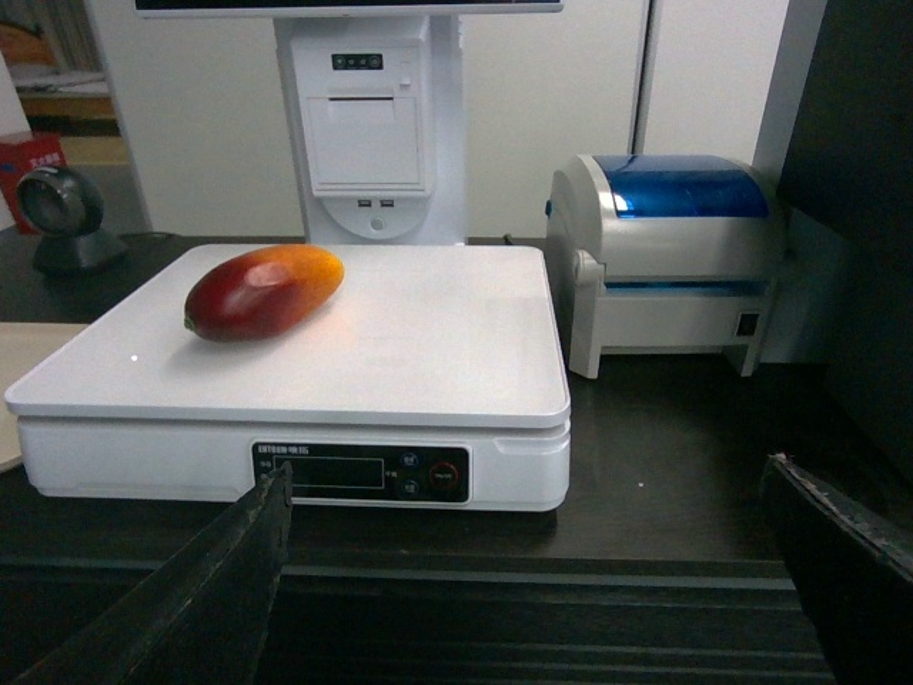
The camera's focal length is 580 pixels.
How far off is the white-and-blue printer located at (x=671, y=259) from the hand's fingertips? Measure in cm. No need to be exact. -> 41 cm
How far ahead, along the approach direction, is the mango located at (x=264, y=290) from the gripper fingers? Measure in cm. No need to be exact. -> 27 cm
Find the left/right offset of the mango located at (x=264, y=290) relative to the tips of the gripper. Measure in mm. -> Left by 146 mm
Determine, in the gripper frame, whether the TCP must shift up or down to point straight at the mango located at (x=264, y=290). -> Down
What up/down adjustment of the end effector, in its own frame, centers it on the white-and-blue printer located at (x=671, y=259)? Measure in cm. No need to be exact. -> Down by 10 cm
